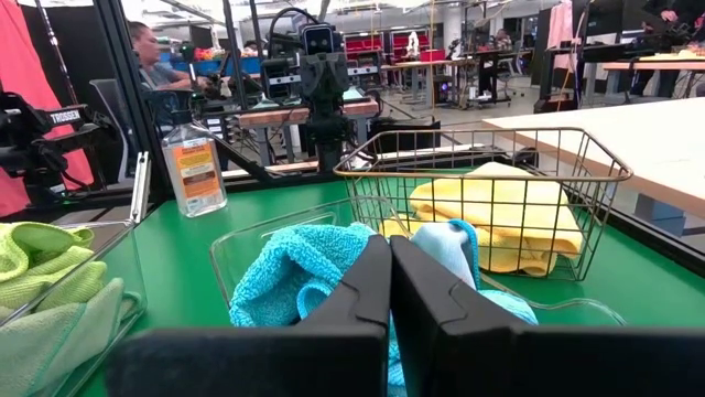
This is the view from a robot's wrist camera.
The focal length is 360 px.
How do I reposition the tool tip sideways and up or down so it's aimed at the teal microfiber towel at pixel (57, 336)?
left 22.4 cm, down 12.7 cm
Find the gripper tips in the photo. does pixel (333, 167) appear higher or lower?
higher
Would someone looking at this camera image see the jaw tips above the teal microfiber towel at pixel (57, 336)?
yes
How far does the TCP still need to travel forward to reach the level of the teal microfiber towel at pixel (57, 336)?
10.9 cm
